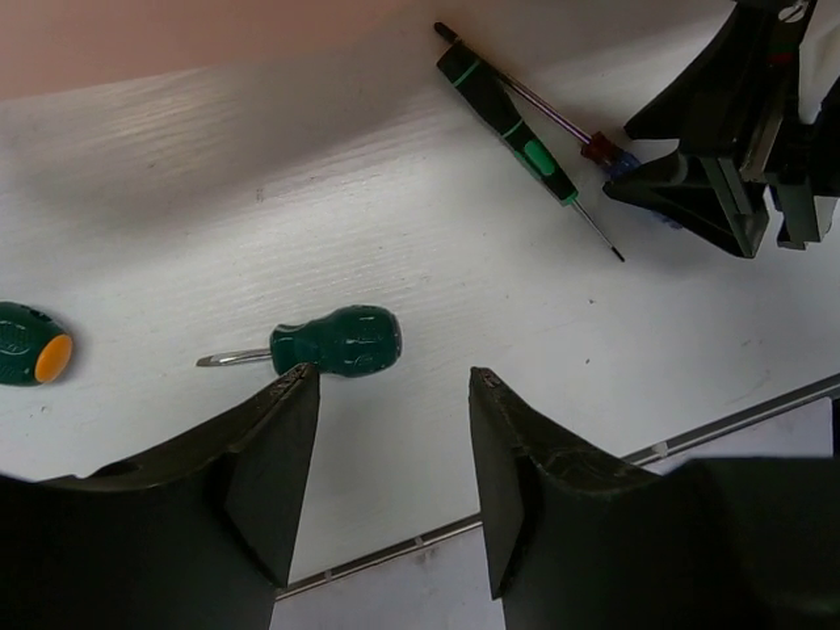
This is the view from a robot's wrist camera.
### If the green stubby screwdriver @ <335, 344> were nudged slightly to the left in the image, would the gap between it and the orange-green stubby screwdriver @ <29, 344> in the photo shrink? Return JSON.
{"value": "yes"}

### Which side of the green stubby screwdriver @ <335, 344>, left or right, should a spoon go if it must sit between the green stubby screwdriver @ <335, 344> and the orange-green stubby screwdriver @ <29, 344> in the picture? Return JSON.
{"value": "left"}

